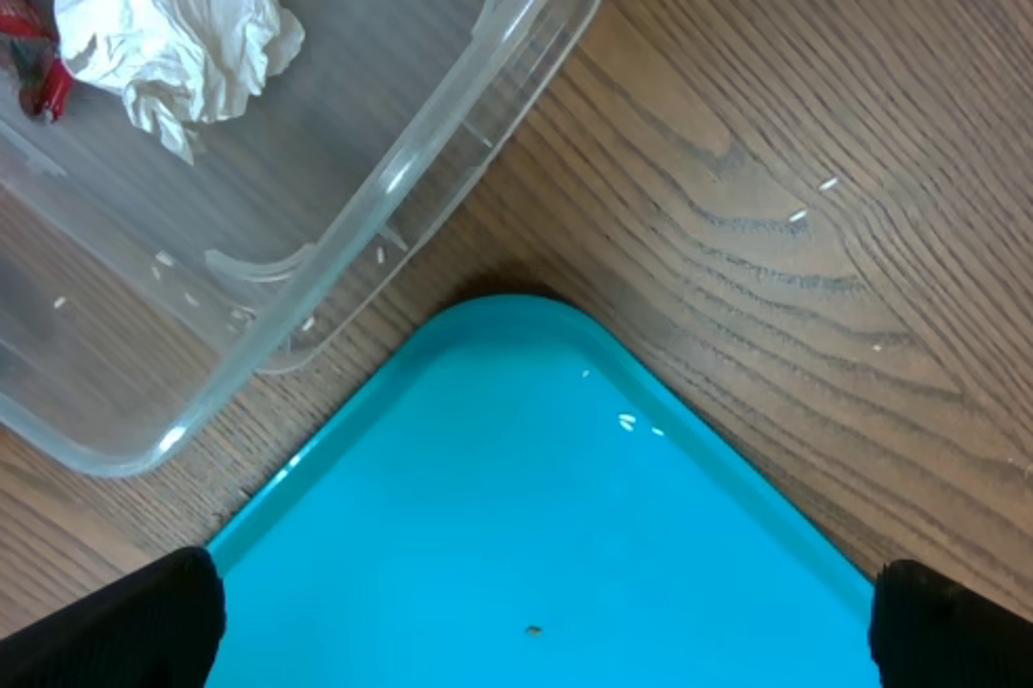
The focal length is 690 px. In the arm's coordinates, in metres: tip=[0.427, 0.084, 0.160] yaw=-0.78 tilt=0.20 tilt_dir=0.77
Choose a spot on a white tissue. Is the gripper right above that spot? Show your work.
White tissue: pixel (179, 34)
Going straight down, the gripper lands at: (547, 326)
Offset right in the picture ≈ -0.103 m
Offset up in the picture ≈ 0.092 m
Picture right, in the arm's axes = (cos(yaw), sin(yaw)) = (cos(-0.78), sin(-0.78)) = (0.711, -0.703)
Picture up, in the arm's axes = (-sin(yaw), cos(yaw)) = (0.703, 0.711)
Move = offset right × picture right + offset up × picture up = -0.103 × (0.711, -0.703) + 0.092 × (0.703, 0.711) = (-0.009, 0.138) m
Target = tip + move = (0.427, 0.084) + (-0.009, 0.138) = (0.418, 0.222) m
Length of the move = √((-0.009)² + 0.138²) = 0.138 m
Lined up (within 0.02 m)? 0.138 ≥ 0.02, so no
